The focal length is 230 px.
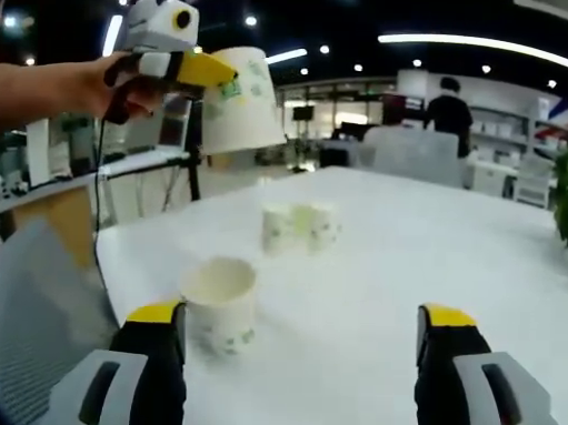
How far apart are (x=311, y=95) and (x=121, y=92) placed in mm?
6119

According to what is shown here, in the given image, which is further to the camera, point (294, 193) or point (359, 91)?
point (359, 91)

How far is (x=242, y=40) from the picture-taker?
3.612 metres

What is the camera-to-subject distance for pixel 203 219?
1.909 feet

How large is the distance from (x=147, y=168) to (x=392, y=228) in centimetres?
66.2

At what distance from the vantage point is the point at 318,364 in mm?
201

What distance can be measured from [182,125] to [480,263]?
2.688 ft

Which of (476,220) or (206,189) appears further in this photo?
(206,189)

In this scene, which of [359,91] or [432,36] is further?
[359,91]

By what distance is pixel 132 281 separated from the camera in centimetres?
31.8

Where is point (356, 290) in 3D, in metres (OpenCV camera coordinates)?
(0.102, 0.112, 0.314)

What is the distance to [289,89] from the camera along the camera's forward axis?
556.0 centimetres

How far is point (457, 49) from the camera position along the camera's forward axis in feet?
9.371

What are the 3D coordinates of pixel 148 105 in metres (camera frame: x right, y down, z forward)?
(-0.155, -0.117, 0.213)

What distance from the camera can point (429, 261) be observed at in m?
0.366

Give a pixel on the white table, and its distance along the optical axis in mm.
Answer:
[398,300], 283 mm

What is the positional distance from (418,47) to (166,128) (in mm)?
5006

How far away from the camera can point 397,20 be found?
2.329m
